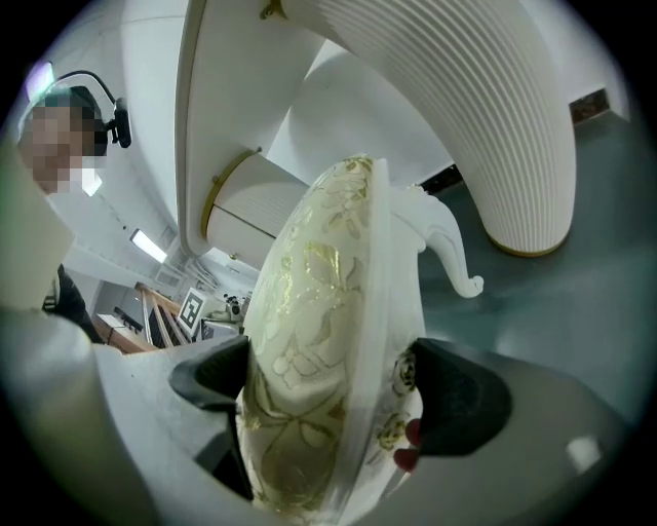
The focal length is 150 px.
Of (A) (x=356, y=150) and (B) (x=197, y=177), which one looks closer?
(B) (x=197, y=177)

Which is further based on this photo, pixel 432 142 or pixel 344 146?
pixel 344 146

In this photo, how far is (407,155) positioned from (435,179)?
0.178 metres

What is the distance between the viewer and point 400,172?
62.2 centimetres

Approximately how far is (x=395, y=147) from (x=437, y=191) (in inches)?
11.66

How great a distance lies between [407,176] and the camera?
62.7 centimetres

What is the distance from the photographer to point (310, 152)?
2.161ft

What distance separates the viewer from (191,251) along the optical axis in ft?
1.441

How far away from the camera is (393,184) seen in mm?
689

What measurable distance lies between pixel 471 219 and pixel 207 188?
860 mm

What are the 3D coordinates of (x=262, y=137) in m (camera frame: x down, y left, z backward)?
(-0.467, 0.258, -0.465)

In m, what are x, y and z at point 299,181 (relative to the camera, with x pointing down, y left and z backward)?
(-0.292, 0.115, -0.526)

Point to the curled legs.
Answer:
[452, 253]

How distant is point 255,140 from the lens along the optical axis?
0.431m

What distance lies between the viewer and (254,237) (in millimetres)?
453

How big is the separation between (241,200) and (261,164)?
149mm

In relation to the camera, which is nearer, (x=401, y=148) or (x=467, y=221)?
(x=467, y=221)

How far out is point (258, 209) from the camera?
0.428 m
